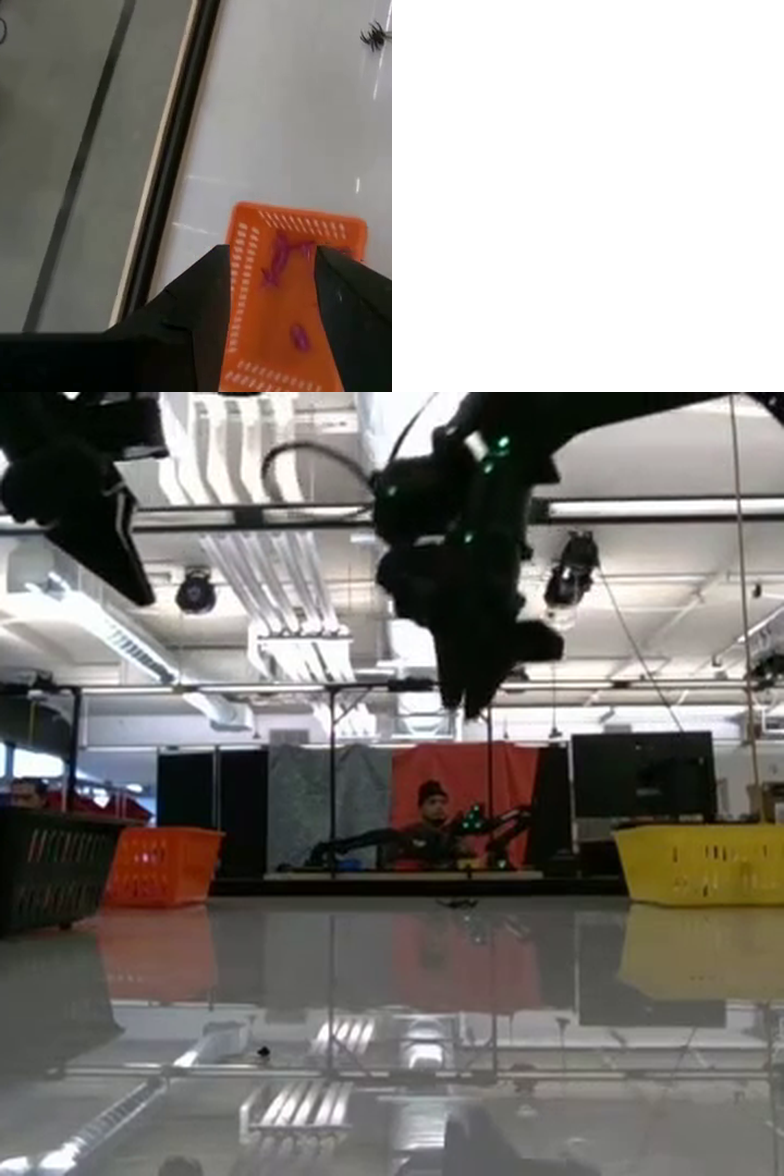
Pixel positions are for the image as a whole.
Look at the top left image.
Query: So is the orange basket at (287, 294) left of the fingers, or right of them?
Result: right
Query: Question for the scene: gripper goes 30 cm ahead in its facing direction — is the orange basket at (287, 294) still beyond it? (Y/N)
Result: N
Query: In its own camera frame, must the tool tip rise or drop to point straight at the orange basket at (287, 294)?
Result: down
